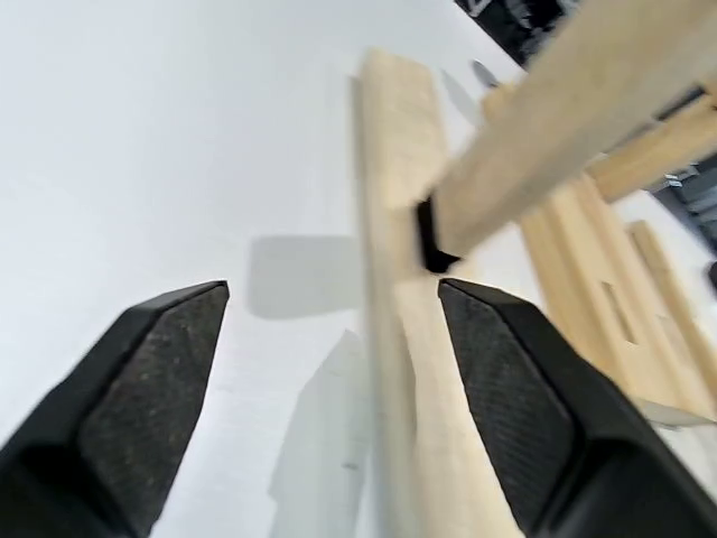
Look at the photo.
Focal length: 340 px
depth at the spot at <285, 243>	4.9 in.
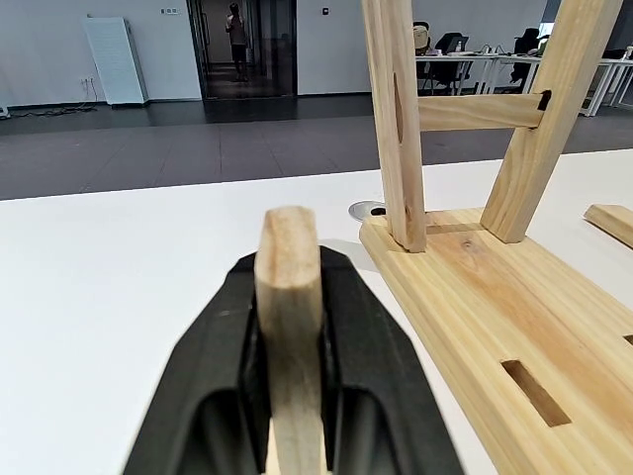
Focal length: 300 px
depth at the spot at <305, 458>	3.4 in.
